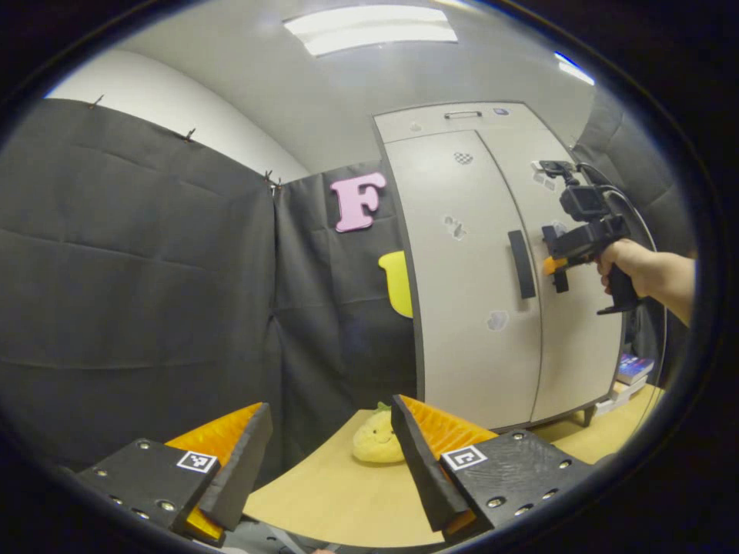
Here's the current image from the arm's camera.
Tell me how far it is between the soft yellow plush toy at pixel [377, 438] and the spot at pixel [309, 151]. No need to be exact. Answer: Around 3257 millimetres
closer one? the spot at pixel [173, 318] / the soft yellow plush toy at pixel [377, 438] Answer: The soft yellow plush toy at pixel [377, 438]
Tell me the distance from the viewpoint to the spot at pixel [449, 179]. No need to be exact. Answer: Around 500 millimetres
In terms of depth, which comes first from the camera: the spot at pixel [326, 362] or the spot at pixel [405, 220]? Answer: The spot at pixel [405, 220]
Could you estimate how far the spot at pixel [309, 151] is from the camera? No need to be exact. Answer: Around 2692 millimetres
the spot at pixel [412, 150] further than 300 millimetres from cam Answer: Yes
